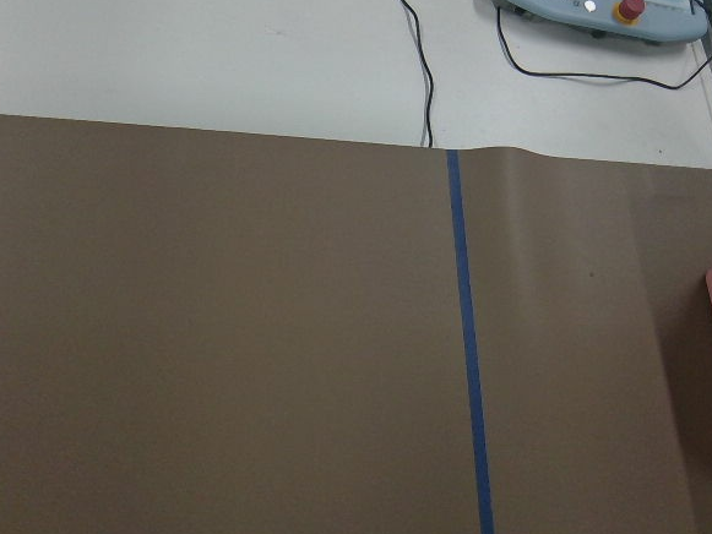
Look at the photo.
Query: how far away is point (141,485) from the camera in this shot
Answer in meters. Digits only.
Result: 0.381
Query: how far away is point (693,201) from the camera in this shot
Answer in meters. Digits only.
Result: 0.552
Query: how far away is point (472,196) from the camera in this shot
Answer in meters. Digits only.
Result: 0.505
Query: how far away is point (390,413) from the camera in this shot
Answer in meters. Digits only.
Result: 0.429
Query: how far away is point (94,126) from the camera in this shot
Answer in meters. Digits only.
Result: 0.458
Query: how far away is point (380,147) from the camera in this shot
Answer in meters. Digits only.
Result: 0.503
